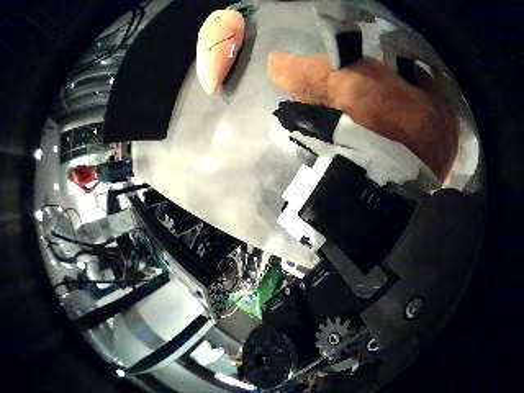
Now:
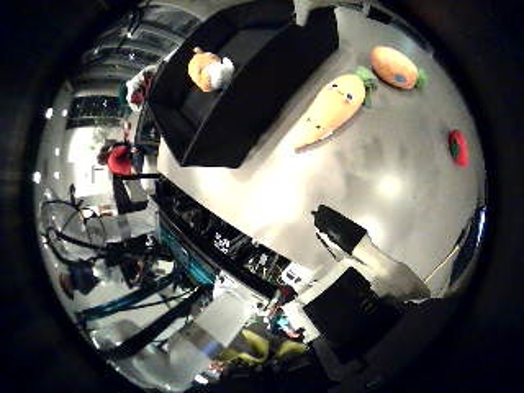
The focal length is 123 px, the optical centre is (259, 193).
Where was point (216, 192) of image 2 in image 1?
[159, 170]
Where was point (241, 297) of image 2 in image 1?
[183, 283]
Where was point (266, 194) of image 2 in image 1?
[184, 150]
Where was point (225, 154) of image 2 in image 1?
[139, 122]
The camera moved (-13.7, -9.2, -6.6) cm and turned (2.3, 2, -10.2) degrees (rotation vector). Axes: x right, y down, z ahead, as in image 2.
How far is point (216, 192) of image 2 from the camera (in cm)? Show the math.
Match in image 1: (159, 170)
Lens distortion: too large to triangulate
Depth ≈ 31.6 cm
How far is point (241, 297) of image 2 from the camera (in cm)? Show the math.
Match in image 1: (183, 283)
Lens distortion: too large to triangulate
Depth ≈ 23.0 cm
